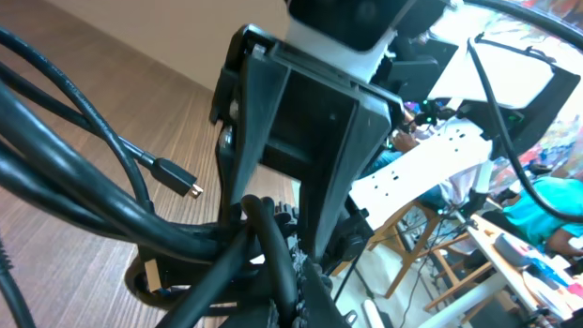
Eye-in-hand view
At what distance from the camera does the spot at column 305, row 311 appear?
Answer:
6.1 cm
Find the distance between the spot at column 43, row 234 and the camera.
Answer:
32.2 cm
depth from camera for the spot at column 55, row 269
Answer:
30.5 cm
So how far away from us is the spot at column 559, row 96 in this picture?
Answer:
34.6 cm
